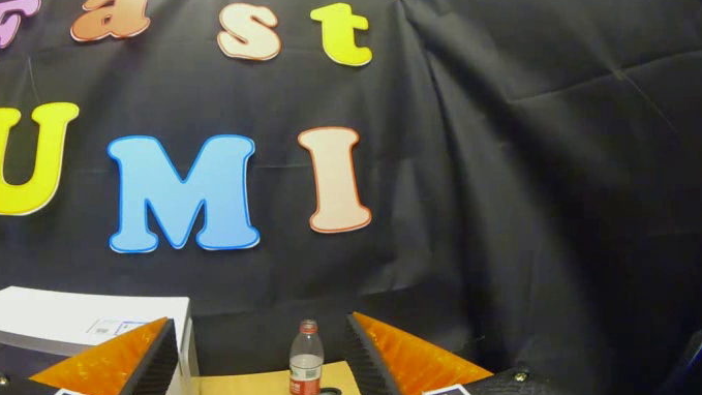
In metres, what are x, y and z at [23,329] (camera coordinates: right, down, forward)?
(-0.408, 0.217, 0.244)

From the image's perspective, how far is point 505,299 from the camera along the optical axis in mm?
752

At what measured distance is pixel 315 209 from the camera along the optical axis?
807 mm

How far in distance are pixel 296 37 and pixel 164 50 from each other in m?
0.379

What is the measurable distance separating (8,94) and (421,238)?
1.196 meters

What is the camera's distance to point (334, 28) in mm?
912

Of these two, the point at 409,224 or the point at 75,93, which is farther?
the point at 409,224

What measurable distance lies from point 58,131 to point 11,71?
0.940ft

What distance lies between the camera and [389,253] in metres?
0.874

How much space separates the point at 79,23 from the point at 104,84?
0.269 metres

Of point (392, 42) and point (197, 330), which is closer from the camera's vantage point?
point (197, 330)

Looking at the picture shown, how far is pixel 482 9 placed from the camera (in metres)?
0.758

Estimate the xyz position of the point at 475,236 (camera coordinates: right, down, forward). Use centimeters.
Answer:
(33.7, 11.6, 84.6)

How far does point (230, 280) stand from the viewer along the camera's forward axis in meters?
0.694

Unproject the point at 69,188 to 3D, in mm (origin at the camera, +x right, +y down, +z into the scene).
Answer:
(-614, -15, 543)

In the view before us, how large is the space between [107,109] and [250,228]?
1.577 feet

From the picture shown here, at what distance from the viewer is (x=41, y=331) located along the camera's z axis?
262 mm

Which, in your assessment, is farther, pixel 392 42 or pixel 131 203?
pixel 392 42

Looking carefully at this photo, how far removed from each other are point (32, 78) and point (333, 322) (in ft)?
3.484

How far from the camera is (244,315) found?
693 millimetres

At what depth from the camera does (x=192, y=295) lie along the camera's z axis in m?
0.650
